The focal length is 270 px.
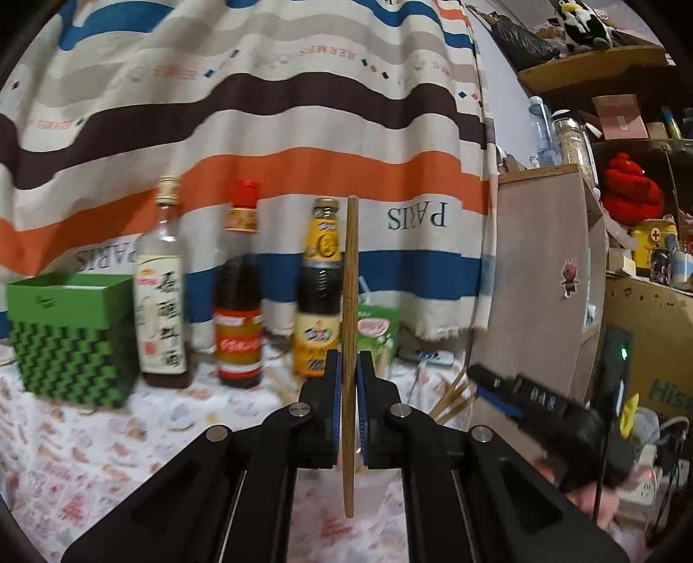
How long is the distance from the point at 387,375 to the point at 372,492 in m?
0.17

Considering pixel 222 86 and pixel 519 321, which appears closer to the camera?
pixel 222 86

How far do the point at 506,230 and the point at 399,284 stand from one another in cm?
20.4

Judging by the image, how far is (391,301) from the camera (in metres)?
0.42

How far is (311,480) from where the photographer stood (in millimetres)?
315

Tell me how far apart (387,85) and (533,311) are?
443 millimetres

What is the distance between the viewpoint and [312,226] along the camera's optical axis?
32.8cm

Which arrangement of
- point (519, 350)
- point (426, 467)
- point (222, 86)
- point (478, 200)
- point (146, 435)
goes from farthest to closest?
1. point (478, 200)
2. point (519, 350)
3. point (222, 86)
4. point (146, 435)
5. point (426, 467)

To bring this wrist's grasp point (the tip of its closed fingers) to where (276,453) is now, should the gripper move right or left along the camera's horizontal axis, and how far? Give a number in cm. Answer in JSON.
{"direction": "left", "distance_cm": 1.8}

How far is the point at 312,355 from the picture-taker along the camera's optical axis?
330 mm

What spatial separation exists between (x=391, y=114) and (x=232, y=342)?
422mm

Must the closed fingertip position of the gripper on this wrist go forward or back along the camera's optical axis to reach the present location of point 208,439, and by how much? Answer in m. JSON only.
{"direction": "back", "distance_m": 0.071}

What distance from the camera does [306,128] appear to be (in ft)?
1.00

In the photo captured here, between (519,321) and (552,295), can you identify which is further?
(519,321)

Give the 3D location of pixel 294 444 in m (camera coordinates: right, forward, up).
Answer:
(-0.015, 0.066, -0.045)

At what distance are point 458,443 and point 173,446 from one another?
1.104 feet

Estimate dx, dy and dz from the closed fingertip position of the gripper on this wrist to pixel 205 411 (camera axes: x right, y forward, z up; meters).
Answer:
(-0.162, 0.125, -0.108)

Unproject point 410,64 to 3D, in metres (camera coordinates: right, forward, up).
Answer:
(0.113, 0.327, 0.389)

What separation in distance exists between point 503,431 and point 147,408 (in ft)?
1.71

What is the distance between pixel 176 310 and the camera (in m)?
0.26

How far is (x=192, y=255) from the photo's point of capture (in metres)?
0.29

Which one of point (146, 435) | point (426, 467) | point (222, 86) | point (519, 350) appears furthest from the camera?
point (519, 350)

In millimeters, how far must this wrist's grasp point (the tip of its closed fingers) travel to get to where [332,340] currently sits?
207

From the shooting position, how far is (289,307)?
13.79 inches

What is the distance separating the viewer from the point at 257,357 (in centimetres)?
31.4

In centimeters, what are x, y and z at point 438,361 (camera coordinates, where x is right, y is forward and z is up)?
(16.0, 42.1, -12.3)

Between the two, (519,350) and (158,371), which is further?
(519,350)
